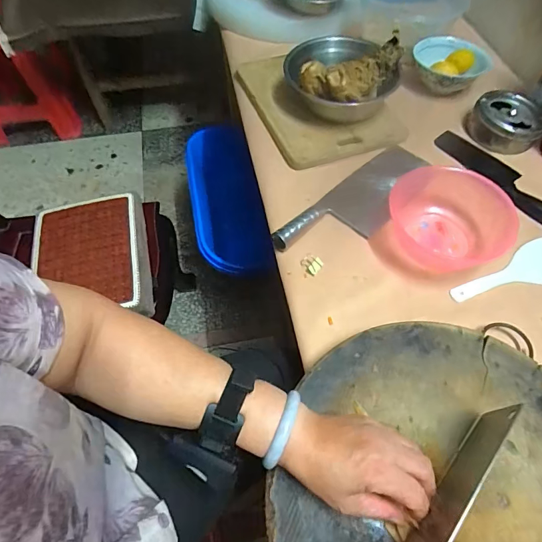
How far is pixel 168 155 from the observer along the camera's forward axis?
1.568 metres

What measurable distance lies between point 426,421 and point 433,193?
34.7 centimetres

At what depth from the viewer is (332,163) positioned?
2.138 ft

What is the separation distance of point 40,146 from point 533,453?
1.836m

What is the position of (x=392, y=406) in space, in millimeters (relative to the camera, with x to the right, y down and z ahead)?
(136, 150, 409)

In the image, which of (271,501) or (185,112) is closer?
(271,501)

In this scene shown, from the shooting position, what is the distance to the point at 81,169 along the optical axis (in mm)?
1507

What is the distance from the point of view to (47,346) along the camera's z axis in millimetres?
267

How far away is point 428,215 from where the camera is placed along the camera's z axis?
23.07 inches

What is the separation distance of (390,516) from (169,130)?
5.279 ft

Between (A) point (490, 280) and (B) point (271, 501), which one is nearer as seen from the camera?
(B) point (271, 501)

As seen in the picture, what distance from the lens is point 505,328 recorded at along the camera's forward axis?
0.469 meters

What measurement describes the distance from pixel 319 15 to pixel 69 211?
0.724m

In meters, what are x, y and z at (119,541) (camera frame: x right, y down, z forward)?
(-0.129, 0.231, 0.320)

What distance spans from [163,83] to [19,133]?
2.002 ft

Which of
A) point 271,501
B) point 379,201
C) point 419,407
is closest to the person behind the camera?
point 271,501

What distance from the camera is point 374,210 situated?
59.2 cm

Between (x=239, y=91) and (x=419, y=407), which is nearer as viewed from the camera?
(x=419, y=407)

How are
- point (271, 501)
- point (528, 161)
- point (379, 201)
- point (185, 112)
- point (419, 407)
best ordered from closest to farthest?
point (271, 501) → point (419, 407) → point (379, 201) → point (528, 161) → point (185, 112)

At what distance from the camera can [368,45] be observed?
27.86 inches

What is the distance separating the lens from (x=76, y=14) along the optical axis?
104.1cm

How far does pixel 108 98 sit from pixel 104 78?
88mm

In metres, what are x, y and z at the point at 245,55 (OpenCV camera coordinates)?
(-0.062, -0.540, 0.944)
